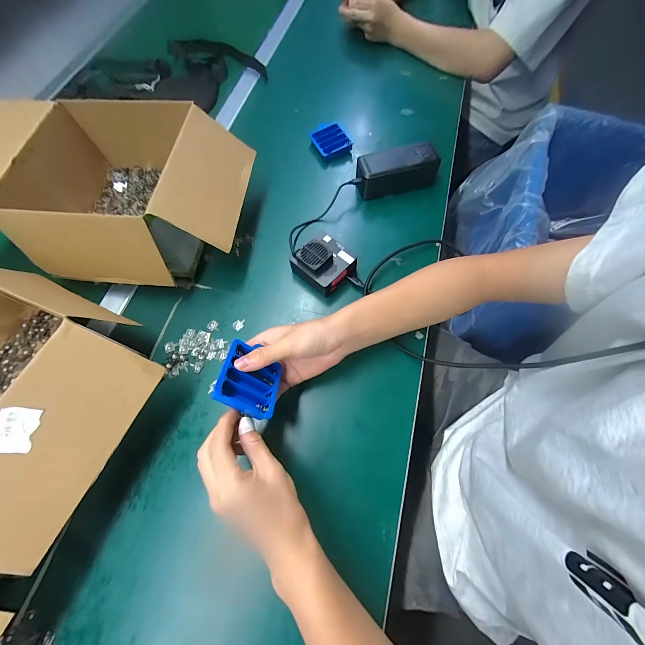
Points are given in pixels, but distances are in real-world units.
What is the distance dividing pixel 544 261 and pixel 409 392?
21.5 centimetres

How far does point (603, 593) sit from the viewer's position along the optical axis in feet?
0.566

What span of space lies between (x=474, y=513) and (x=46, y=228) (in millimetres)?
617

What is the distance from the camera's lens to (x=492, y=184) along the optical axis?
1.937 feet

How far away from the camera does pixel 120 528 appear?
336 millimetres

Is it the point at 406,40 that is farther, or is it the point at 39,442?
the point at 406,40

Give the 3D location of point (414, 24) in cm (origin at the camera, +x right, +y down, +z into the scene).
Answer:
(20.0, -64.8, 63.5)

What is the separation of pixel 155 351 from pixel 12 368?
0.660ft

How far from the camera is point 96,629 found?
30.2 cm

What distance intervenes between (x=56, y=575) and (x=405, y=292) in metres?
0.508

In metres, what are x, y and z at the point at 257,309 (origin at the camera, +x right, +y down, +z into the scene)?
(-0.098, -0.019, 0.439)

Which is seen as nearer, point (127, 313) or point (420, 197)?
point (127, 313)

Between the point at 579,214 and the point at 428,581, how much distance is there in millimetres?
802

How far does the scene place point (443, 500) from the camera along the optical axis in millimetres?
426

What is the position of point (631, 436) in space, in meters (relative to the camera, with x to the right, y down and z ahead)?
(0.207, 0.077, 0.196)

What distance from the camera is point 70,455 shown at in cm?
28.4

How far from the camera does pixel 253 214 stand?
49.9 centimetres

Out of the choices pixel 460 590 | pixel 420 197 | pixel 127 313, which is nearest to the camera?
pixel 460 590

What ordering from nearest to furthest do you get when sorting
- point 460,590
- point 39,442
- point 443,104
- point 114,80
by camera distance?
point 39,442 < point 460,590 < point 443,104 < point 114,80

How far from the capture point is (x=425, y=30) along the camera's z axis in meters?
0.625

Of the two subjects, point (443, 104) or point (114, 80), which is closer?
point (443, 104)

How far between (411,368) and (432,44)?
2.294ft

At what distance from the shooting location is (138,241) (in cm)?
36.8
